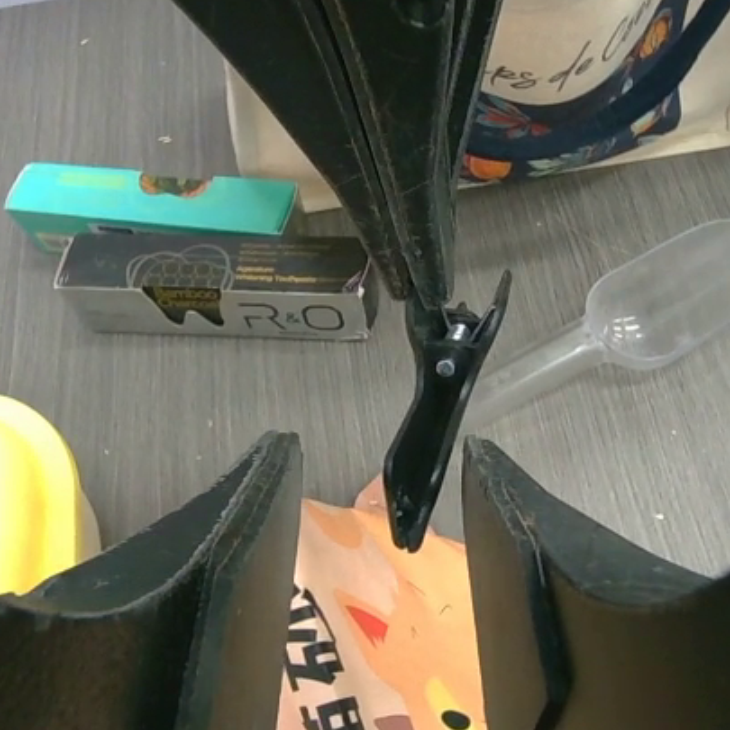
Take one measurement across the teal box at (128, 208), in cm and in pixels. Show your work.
True size ≈ 18.9 cm
Edges: (4, 208), (296, 208)
Size in the image = 296 - 4 = 292 px
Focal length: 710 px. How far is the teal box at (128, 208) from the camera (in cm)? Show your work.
Depth = focal length * true size / size in the image = 710 * 18.9 / 292 = 46.0 cm
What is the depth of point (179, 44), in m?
0.56
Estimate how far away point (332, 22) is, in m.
0.11
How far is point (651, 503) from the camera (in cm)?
38.1
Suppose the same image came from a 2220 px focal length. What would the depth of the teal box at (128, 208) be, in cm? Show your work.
Depth = focal length * true size / size in the image = 2220 * 18.9 / 292 = 143.7 cm
